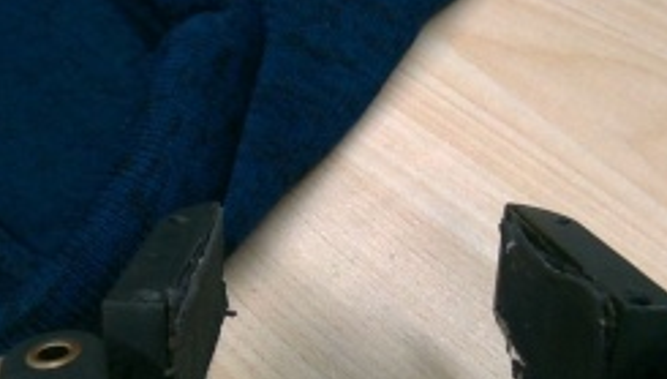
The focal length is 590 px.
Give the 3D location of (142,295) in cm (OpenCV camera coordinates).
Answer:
(-2.2, 1.3, 6.8)

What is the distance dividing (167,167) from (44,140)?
0.143 ft

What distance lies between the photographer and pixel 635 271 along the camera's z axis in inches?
2.97

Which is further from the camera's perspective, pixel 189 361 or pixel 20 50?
pixel 20 50

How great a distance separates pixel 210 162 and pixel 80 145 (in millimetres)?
38

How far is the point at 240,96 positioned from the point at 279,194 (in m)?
0.028

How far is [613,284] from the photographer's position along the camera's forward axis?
0.072 meters

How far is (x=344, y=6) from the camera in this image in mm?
170

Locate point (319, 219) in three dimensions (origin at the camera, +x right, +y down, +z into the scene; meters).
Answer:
(-0.003, 0.007, 0.142)

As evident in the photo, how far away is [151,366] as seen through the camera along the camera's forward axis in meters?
0.067

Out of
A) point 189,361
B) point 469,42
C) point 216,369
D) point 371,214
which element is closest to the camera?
point 189,361

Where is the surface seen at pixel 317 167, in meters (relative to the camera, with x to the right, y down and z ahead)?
(-0.004, -0.005, 0.146)

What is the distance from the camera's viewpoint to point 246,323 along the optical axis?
128mm

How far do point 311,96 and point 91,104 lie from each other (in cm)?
5.8

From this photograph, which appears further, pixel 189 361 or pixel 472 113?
pixel 472 113

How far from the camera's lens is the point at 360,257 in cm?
13.7

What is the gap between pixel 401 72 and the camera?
167 millimetres

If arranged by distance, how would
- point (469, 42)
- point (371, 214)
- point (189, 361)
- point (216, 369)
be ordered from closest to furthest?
point (189, 361) < point (216, 369) < point (371, 214) < point (469, 42)

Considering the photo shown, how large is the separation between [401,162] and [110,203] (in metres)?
0.072

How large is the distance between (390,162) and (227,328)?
0.190 ft

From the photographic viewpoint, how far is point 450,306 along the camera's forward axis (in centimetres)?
13.2

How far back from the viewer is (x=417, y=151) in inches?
6.02

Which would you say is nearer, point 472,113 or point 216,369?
point 216,369
